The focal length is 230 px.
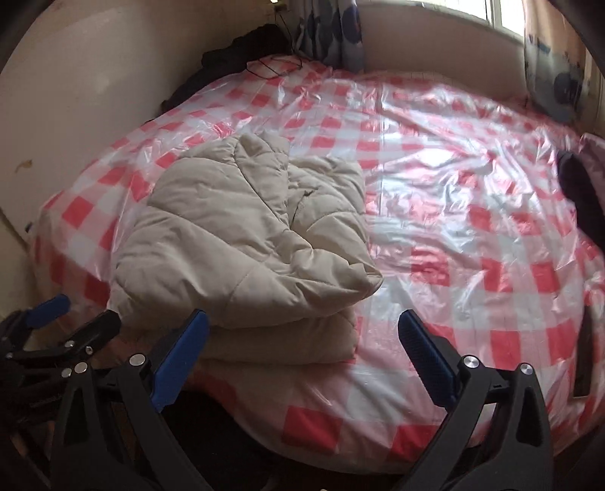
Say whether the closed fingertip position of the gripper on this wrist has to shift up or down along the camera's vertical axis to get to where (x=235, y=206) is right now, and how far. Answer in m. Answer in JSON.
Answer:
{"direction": "up", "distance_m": 0.075}

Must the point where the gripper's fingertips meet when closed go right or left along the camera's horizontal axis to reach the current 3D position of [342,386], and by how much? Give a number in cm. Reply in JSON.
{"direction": "right", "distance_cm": 4.1}

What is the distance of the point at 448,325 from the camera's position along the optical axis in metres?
0.222

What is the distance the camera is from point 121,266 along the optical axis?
183 mm

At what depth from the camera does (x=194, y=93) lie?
63.1cm

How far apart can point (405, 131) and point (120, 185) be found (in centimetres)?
68.8

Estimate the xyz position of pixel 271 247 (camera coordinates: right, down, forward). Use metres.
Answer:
(-0.025, 0.002, 0.208)

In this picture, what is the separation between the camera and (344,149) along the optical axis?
500 millimetres

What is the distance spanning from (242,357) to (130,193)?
0.335 metres

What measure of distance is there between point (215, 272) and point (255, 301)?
0.039 m

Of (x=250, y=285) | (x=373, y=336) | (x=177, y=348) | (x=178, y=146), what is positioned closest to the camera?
(x=177, y=348)

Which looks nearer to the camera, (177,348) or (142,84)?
(177,348)

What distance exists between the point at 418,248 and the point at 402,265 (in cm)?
4.1

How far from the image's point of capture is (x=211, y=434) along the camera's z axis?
176 mm

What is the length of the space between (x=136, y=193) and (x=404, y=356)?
472 mm

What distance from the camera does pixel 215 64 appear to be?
2.100 feet

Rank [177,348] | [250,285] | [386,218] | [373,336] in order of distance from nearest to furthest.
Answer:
[177,348] < [250,285] < [373,336] < [386,218]

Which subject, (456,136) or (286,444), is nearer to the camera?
(286,444)

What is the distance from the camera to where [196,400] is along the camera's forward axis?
0.201 m

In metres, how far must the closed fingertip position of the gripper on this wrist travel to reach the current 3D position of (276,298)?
0.041

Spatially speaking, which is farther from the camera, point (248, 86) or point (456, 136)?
point (248, 86)

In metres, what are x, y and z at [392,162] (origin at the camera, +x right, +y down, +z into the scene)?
(0.197, -0.176, 0.442)

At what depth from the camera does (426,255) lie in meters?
0.289

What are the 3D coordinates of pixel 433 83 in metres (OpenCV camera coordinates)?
(0.555, -0.674, 0.670)

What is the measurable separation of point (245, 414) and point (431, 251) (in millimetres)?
312

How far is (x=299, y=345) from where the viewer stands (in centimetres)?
19.9

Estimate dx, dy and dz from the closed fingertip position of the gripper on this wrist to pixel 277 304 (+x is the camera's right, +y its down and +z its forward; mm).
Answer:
(-17, 7, 36)
